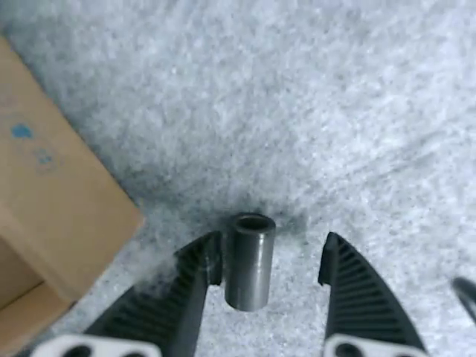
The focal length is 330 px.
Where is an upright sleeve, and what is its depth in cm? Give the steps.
Position in the image: (250, 261)
Opposite edges: (240, 310), (251, 213)
Size in pixels = sqrt((251 - 240)^2 + (310 - 213)^2) = 98 px
True size: about 3.7 cm
Depth = focal length * true size / size in pixels = 330 * 3.7 / 98 = 12.5 cm
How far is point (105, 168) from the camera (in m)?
0.135
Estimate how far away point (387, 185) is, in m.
0.130
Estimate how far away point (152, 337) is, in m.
0.079
